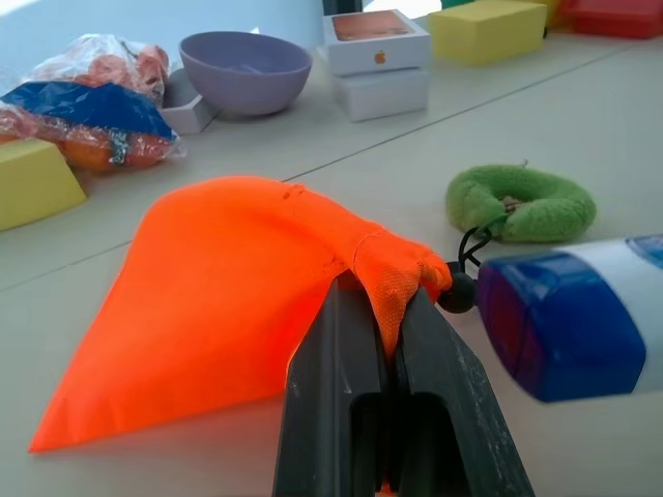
Question: Which is the more faraway one, point (544, 258) or point (97, 288)?
Answer: point (97, 288)

Question: Can you see the fabric? Reply YES or NO.
Answer: YES

